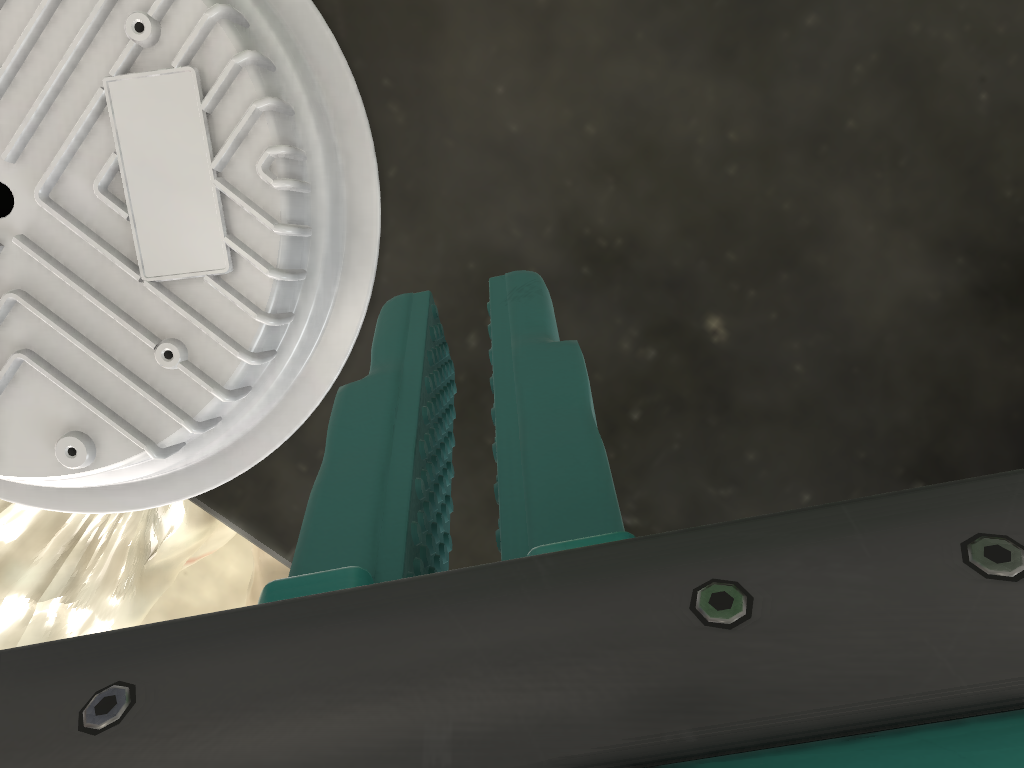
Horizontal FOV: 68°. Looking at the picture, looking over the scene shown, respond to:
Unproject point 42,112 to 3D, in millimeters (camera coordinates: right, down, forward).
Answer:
(-106, -61, 172)

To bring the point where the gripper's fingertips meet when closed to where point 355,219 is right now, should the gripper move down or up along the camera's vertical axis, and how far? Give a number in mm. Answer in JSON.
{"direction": "up", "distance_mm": 31}

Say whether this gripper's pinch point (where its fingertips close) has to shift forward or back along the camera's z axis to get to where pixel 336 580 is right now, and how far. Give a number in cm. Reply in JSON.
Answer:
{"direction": "back", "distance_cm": 7.0}

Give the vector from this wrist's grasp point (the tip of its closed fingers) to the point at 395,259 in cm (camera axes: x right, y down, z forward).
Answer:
(-2.2, -2.1, 4.7)

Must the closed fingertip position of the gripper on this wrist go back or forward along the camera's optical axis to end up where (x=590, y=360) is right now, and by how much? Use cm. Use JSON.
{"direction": "forward", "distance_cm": 5.0}

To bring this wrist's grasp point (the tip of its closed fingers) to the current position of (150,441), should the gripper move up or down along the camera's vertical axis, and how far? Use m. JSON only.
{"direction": "down", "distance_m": 0.026}

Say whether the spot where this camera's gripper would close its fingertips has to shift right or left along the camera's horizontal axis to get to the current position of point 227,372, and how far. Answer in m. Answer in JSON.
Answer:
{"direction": "left", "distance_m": 0.060}

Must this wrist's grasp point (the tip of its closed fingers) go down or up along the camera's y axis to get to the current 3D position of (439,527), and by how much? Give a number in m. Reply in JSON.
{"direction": "down", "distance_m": 0.032}

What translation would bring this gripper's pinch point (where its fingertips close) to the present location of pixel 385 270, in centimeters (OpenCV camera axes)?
(-2.5, -1.8, 4.8)

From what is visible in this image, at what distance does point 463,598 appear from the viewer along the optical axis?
0.064 m

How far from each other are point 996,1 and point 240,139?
0.181m

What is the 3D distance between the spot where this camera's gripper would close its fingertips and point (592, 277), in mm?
57

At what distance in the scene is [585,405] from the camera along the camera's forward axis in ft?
0.346

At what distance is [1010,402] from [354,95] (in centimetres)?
18.7

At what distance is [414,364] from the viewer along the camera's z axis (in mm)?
124

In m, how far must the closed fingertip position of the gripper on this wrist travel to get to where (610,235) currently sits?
0.061

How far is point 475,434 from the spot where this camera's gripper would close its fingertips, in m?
0.061

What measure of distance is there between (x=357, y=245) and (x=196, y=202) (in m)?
0.040

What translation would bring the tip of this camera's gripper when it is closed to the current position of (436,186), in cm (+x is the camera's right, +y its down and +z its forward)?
(-1.1, -3.9, 4.4)

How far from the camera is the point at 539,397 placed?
0.355 ft
